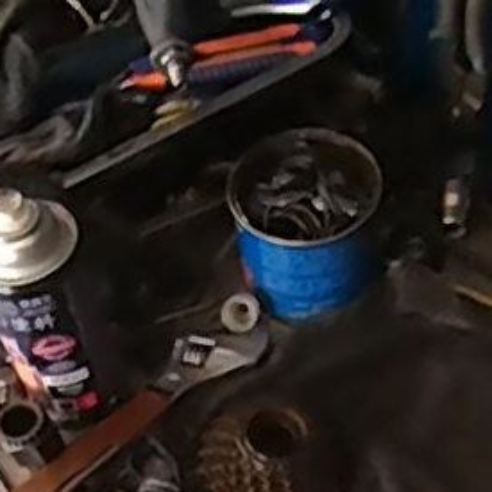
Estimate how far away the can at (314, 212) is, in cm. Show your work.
Endpoints: (304, 127), (304, 320)
True size ≈ 13.3 cm
Size in pixels = 320 - 127 = 193 px
Focal length ≈ 1060 px
Depth = focal length * true size / size in pixels = 1060 * 13.3 / 193 = 73.0 cm
